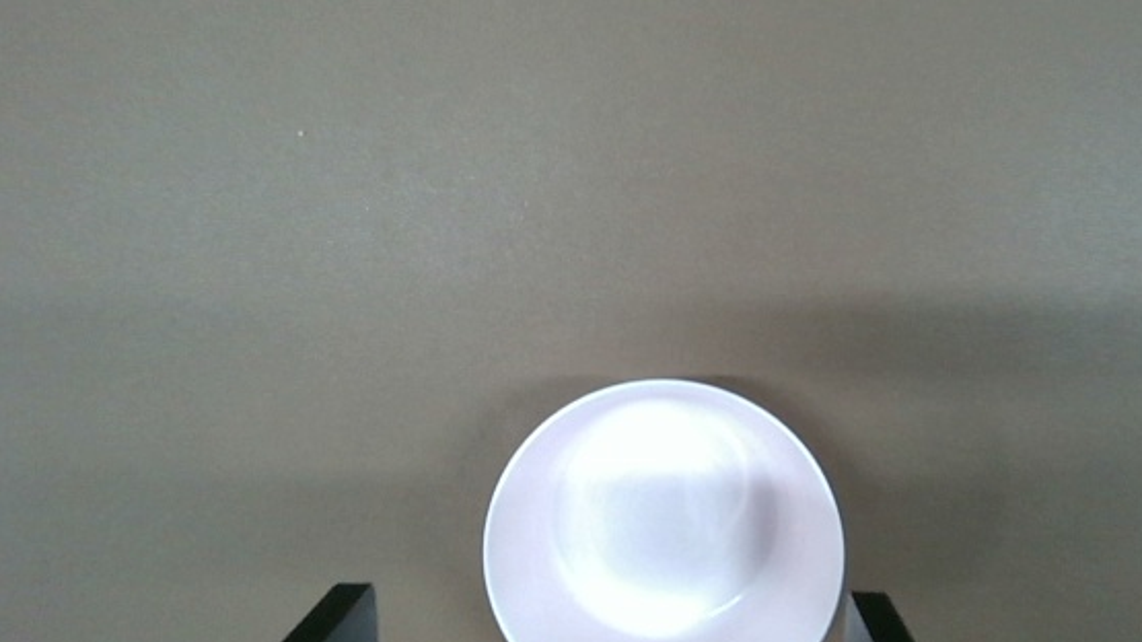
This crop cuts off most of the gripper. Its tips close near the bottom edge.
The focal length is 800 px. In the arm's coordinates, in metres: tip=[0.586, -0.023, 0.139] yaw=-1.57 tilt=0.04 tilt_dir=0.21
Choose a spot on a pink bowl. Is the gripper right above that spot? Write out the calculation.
Pink bowl: at (661, 554)
Going straight down, the gripper lands at: (640, 483)
Offset right in the image ≈ 0.008 m
Offset up in the image ≈ -0.028 m
Image right, in the arm's axes = (cos(yaw), sin(yaw)) = (cos(-1.57), sin(-1.57)) = (0.001, -1.000)
Image up, in the arm's axes = (-sin(yaw), cos(yaw)) = (1.000, 0.001)
Move = offset right · image right + offset up · image up = 0.008 · (0.001, -1.000) + (-0.028) · (1.000, 0.001) = (-0.028, -0.008) m
Goal = tip + move = (0.586, -0.023) + (-0.028, -0.008) = (0.558, -0.031) m
Distance to move = √((-0.028)² + (-0.008)²) = 0.029 m
Lined up (within 0.02 m)? 0.029 ≥ 0.02, so no
